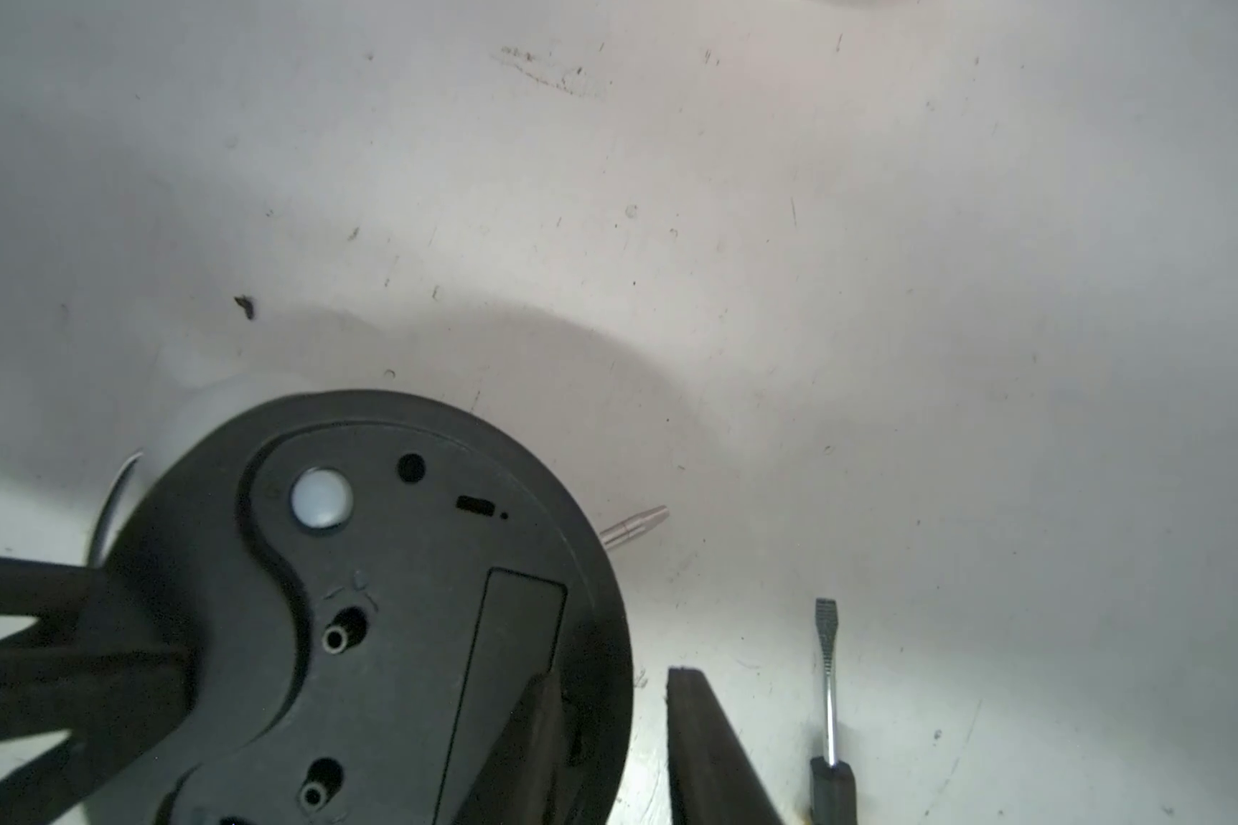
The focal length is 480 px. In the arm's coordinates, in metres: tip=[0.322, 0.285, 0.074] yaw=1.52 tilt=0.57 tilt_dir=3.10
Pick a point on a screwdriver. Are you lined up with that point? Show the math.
Screwdriver: at (833, 778)
Spot straight below the gripper: (606, 678)
Error right in the picture ≈ 0.067 m
Error up in the picture ≈ -0.043 m
Picture right, in the arm's axes = (cos(yaw), sin(yaw)) = (cos(1.52), sin(1.52)) = (0.051, 0.999)
Picture up, in the arm's axes = (-sin(yaw), cos(yaw)) = (-0.999, 0.051)
Move = error right × picture right + error up × picture up = 0.067 × (0.051, 0.999) + (-0.043) × (-0.999, 0.051) = (0.046, 0.065) m
Goal = tip + move = (0.322, 0.285) + (0.046, 0.065) = (0.368, 0.350) m
Distance to move = √(0.046² + 0.065²) = 0.080 m
Lined up (within 0.02 m)? 0.080 ≥ 0.02, so no
